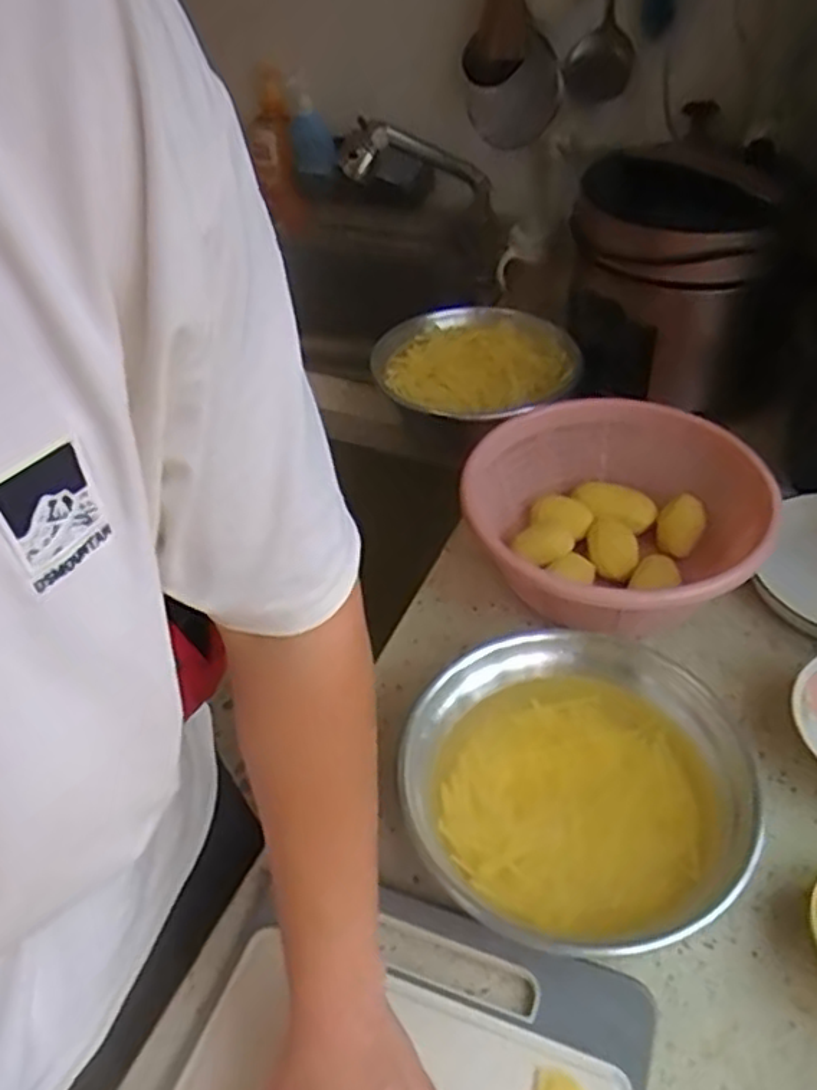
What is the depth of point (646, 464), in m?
0.760
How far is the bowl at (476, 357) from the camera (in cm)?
101.7
